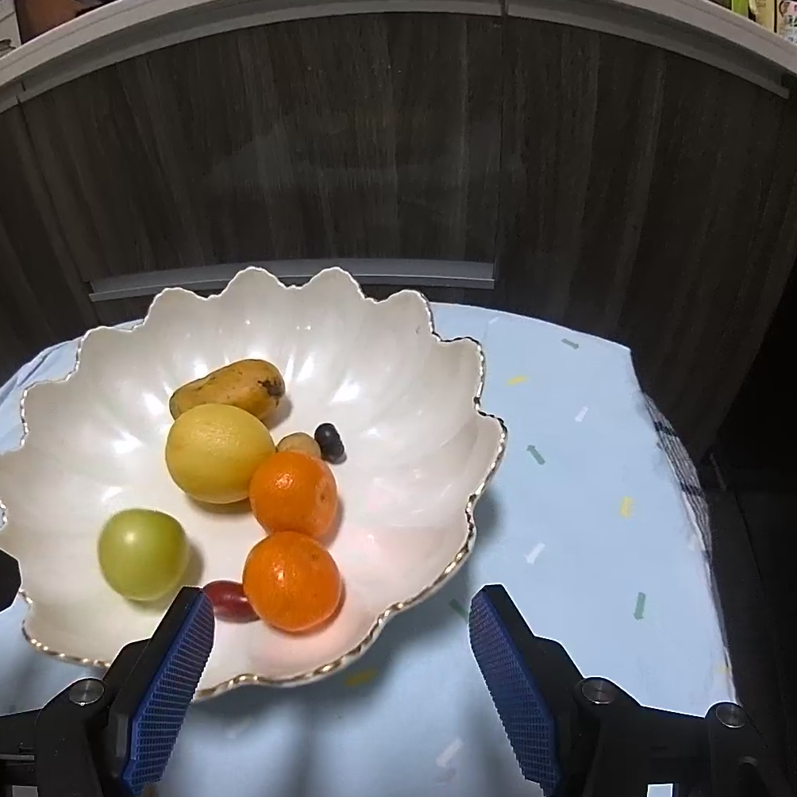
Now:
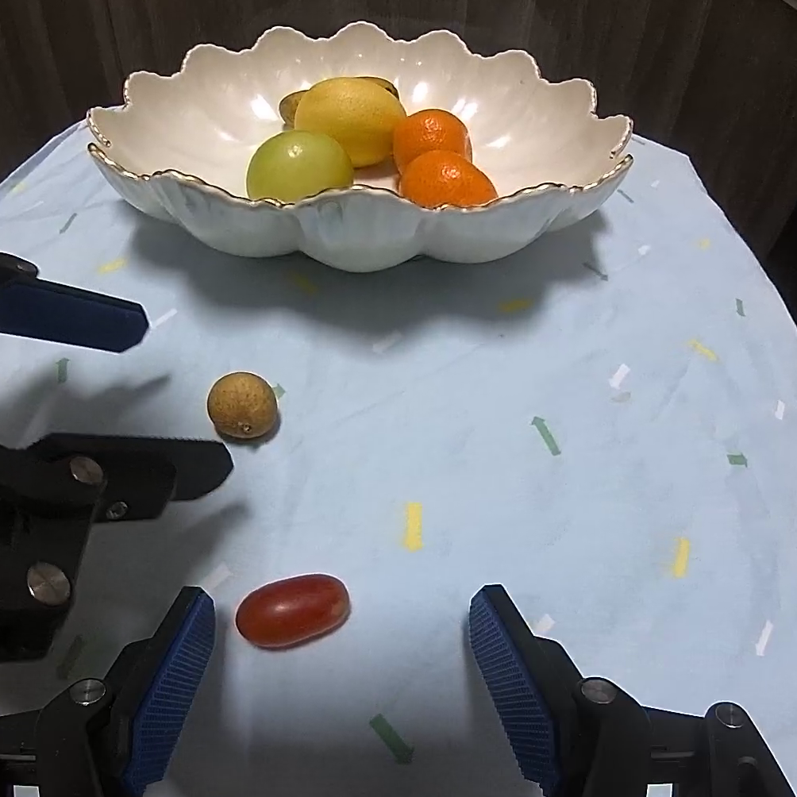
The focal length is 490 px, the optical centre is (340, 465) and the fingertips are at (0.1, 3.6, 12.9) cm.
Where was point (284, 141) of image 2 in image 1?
[123, 525]
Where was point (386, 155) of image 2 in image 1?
[253, 495]
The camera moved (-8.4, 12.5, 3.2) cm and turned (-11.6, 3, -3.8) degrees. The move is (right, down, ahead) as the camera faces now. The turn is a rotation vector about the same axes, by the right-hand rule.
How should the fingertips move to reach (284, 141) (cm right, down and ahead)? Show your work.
Same point in image 1: (123, 525)
Lens distortion: too large to triangulate
Depth ≈ 17.6 cm
Right of the camera ≈ -2.4 cm
Down from the camera ≈ -13.9 cm
Offset = (right, down, depth) − fingertips = (-2.4, -13.9, 17.6) − (0.1, 3.6, 12.9) = (-2.5, -17.5, 4.7) cm
Between the fingers? no
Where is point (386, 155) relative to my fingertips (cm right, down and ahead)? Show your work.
Same point in image 1: (253, 495)
Lens distortion: too large to triangulate
Depth ≈ 22.1 cm
Right of the camera ≈ 2.5 cm
Down from the camera ≈ -16.4 cm
Offset = (right, down, depth) − fingertips = (2.5, -16.4, 22.1) − (0.1, 3.6, 12.9) = (2.4, -20.0, 9.2) cm
Between the fingers? no
